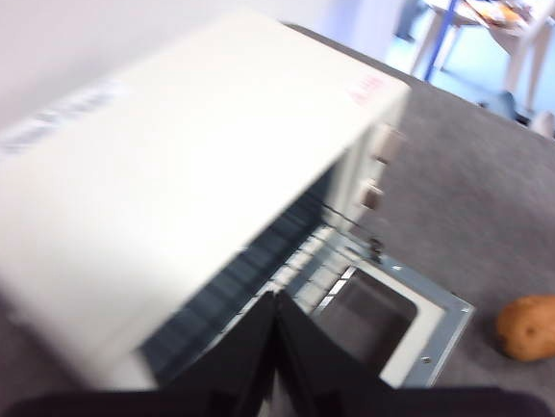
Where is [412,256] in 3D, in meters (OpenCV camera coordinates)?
(0.165, 0.059, 0.538)

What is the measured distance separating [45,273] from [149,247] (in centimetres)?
6.0

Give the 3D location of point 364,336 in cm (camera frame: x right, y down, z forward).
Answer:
(9.2, 13.7, 46.5)

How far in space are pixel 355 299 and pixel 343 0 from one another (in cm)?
84.2

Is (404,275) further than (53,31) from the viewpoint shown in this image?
No

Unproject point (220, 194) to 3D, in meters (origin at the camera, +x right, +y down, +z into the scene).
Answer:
(-0.040, -0.010, 0.308)

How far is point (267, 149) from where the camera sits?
0.341 m

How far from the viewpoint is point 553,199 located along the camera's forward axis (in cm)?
61.7

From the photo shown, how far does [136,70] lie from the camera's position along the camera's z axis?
390 mm

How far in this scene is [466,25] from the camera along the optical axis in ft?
5.550

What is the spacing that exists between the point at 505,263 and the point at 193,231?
0.424 m

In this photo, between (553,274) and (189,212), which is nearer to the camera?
(189,212)

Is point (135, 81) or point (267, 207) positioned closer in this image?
point (267, 207)

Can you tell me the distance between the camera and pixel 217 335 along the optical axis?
417mm

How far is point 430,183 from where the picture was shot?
2.043 ft

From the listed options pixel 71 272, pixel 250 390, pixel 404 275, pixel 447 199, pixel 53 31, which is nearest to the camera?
pixel 250 390

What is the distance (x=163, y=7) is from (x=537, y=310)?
1.985ft

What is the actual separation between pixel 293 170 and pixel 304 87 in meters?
0.105

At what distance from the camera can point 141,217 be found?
11.40 inches

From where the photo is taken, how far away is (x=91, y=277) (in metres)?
0.259

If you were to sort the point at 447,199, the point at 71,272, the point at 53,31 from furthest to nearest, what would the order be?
1. the point at 447,199
2. the point at 53,31
3. the point at 71,272

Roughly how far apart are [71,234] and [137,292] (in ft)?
0.203

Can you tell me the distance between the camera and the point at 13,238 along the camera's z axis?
27.2 centimetres
